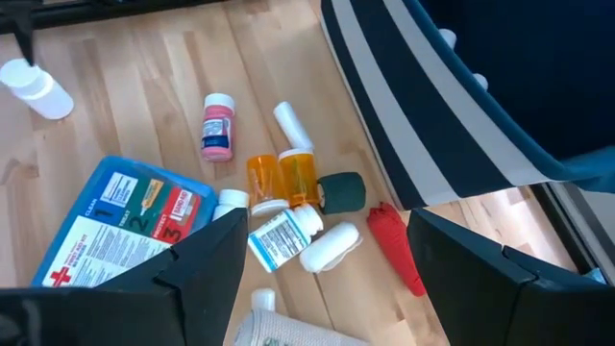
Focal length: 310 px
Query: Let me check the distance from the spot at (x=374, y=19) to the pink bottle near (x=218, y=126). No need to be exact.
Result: approximately 21 cm
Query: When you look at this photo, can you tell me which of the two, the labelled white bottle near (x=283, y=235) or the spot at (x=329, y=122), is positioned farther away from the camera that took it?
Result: the spot at (x=329, y=122)
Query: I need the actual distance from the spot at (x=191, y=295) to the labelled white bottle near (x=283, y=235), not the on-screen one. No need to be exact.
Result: approximately 30 cm
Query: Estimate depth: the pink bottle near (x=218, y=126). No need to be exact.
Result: approximately 38 cm
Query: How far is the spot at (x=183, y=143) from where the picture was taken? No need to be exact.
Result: approximately 41 cm
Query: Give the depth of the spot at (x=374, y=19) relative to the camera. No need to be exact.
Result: approximately 30 cm
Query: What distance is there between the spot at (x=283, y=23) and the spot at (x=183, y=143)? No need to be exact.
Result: approximately 25 cm
